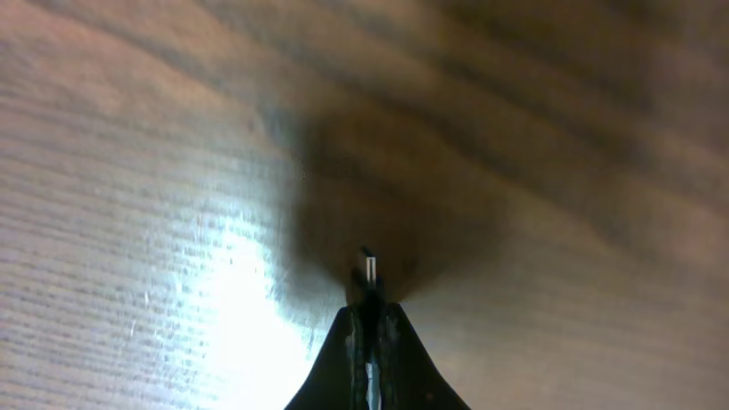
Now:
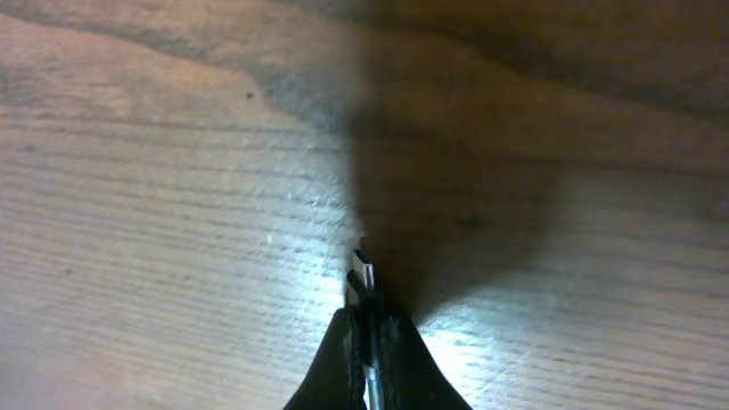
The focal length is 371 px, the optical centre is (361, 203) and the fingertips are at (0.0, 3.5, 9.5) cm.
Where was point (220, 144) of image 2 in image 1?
[207, 162]
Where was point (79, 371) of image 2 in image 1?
out of view
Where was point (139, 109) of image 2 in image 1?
[129, 113]
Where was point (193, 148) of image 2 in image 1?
[176, 160]
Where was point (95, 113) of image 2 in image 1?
[74, 104]
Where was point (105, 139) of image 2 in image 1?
[75, 131]
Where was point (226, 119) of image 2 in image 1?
[221, 141]
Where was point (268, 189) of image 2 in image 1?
[242, 211]
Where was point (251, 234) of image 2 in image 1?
[211, 250]
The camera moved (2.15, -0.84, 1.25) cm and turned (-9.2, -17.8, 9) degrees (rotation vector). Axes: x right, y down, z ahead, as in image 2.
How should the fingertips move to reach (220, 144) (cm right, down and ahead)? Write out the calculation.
Same point in image 1: (207, 162)
Lens distortion: small
Corrected for the turn = (207, 162) rotated by (9.2, 17.8, -9) degrees = (319, 120)
Shift in x = 319 - 220 = 99 px
Pixels from centre = 319 - 361 = -42 px
Depth = (focal length × move right - pixels from centre × move ahead) / shift = (371 × 2.15 - (-42) × 1.25) / 99 = (797.65 - (-52.5)) / 99 = 850.15 / 99 = 8.6 cm
Right of the camera = (x - centre x) × depth / focal length = (220 - 361) × 8.6 / 371 = -3.3 cm
Down from the camera = (y - centre y) × depth / focal length = (144 - 203) × 8.6 / 371 = -1.4 cm
From the fingertips = (right, down, depth) - fingertips = (-3.3, -1.4, 8.6) - (0.0, 3.5, 9.5) = (-3.3, -4.9, -0.9) cm
Between the fingers? no
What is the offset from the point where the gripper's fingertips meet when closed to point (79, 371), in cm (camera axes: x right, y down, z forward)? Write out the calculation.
Same point in image 1: out of view, so can't triangulate
Depth ≈ 14.1 cm
Right of the camera ≈ -10.9 cm
Down from the camera ≈ 6.5 cm
From the fingertips = (right, down, depth) - fingertips = (-10.9, 6.5, 14.1) - (0.0, 3.5, 9.5) = (-10.9, 3.0, 4.6) cm
Between the fingers? no
